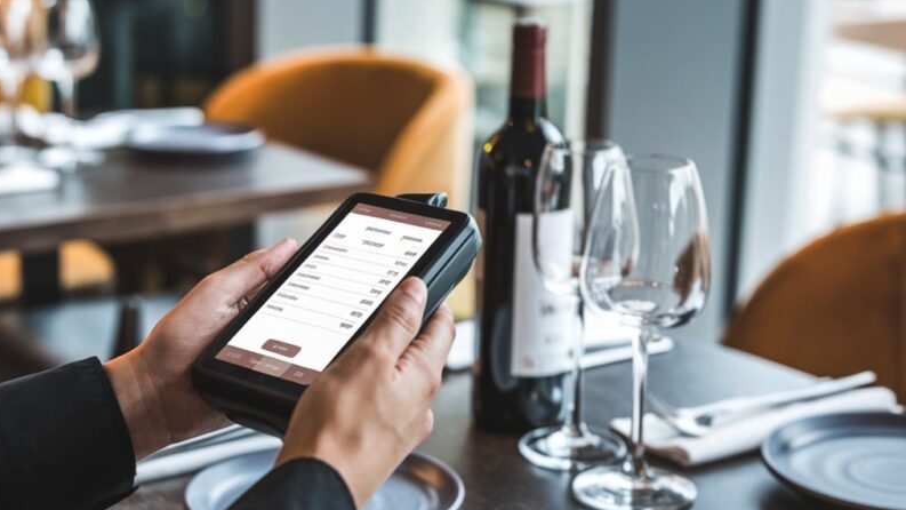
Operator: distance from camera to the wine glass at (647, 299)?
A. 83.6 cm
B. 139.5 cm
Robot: B
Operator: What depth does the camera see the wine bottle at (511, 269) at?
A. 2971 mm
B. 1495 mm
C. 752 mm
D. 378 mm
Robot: B
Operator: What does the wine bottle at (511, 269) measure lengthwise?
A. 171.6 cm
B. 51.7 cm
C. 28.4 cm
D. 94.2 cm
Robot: C
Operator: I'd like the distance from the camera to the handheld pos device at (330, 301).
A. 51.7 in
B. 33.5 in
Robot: A
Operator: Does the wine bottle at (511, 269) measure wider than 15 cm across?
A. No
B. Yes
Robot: A
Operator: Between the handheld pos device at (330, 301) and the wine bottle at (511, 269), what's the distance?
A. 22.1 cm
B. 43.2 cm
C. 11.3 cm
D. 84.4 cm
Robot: A
